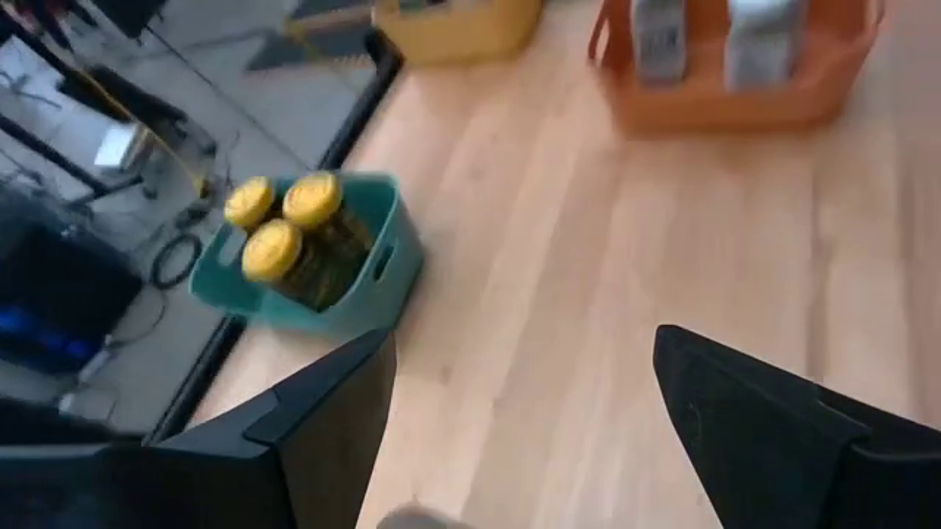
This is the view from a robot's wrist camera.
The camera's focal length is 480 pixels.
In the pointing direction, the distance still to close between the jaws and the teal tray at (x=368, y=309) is 25.2 cm.
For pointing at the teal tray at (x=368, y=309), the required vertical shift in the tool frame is down.
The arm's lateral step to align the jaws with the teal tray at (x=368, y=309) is 9.6 cm left.
